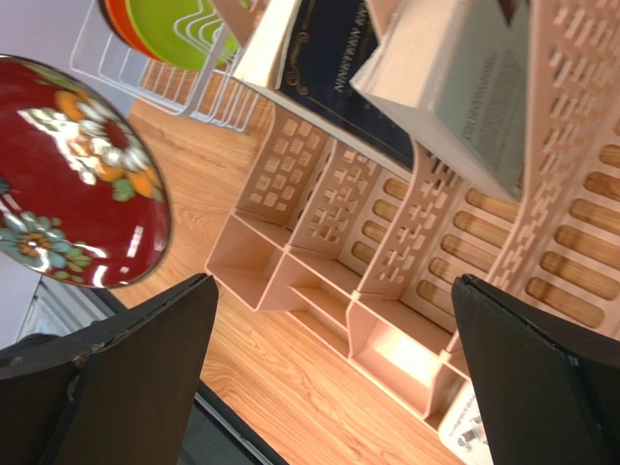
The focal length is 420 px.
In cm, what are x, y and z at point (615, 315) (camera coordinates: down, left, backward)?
(6.1, -22.5, -29.2)

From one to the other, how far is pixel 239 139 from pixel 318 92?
32.1 cm

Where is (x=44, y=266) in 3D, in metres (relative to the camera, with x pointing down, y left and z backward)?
(0.025, 0.194, -0.315)

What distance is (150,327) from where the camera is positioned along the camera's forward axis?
102mm

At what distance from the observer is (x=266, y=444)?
45.6cm

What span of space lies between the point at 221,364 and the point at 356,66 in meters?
0.38

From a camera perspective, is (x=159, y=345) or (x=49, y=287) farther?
(x=49, y=287)

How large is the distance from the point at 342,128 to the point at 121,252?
172mm

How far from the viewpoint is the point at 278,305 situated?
15.54 inches

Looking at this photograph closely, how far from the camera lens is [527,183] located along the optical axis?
0.763 ft

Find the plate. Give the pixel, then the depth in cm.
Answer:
(41,170), 27.5 cm

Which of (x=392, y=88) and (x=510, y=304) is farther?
(x=392, y=88)

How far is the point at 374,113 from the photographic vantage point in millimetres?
292

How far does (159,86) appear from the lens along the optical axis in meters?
0.68

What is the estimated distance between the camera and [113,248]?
0.953ft

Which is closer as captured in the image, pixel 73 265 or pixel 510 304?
pixel 510 304

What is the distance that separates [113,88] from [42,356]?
788mm

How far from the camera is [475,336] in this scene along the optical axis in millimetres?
123
